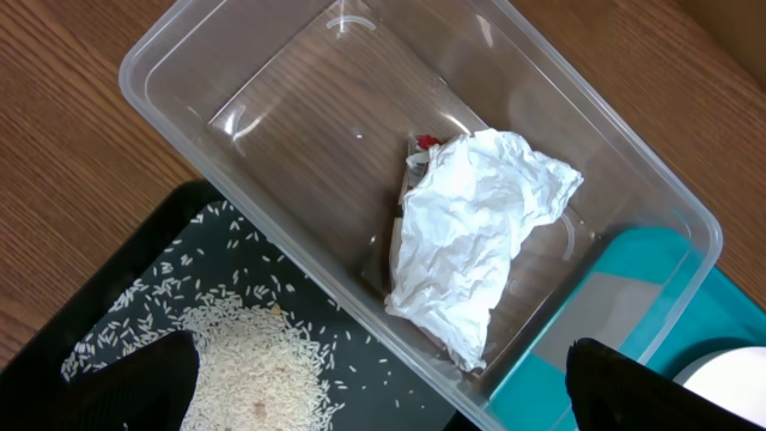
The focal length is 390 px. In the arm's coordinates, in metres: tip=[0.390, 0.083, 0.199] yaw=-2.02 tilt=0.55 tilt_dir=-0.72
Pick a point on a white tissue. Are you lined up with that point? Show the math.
White tissue: at (496, 189)
Where the gripper would land: (347, 294)
Gap right in the image ≈ 0.108 m
Gap up in the image ≈ 0.066 m
Image right, in the arm's axes = (cos(yaw), sin(yaw)) = (cos(-2.02), sin(-2.02)) = (-0.434, -0.901)
Image up, in the arm's axes = (-sin(yaw), cos(yaw)) = (0.901, -0.434)
Move = gap right · image right + gap up · image up = 0.108 · (-0.434, -0.901) + 0.066 · (0.901, -0.434) = (0.013, -0.126) m
Goal = tip + move = (0.390, 0.083) + (0.013, -0.126) = (0.403, -0.043) m
Length of the move = √(0.013² + (-0.126)²) = 0.127 m
Lined up (within 0.02 m)? 0.127 ≥ 0.02, so no
